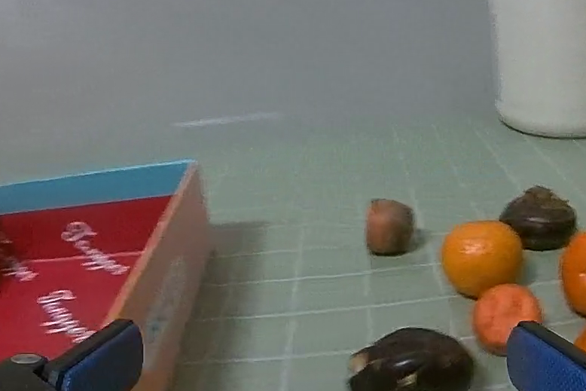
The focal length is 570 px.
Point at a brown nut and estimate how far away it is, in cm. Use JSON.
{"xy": [391, 221], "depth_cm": 30.0}
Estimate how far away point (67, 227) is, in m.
0.341
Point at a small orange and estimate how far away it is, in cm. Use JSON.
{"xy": [483, 252], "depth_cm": 24.6}
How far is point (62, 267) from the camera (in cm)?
33.6
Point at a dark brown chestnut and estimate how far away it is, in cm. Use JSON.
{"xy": [416, 371], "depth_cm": 18.1}
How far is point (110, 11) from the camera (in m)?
0.550
